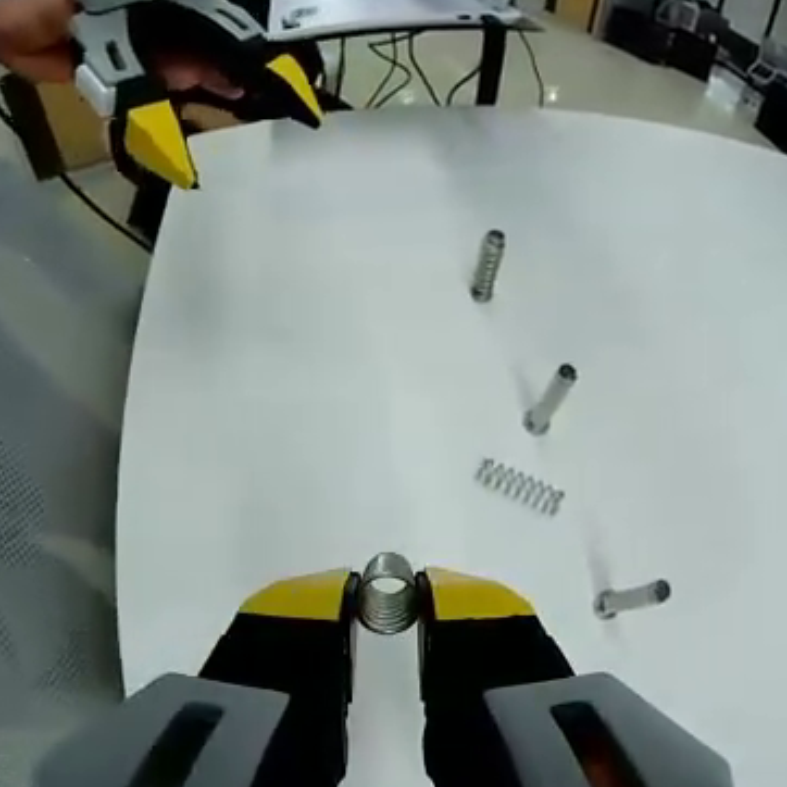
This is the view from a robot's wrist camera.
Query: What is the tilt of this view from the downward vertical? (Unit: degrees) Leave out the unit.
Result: 31
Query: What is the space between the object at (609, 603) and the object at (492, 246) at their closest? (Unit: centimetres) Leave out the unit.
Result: 21
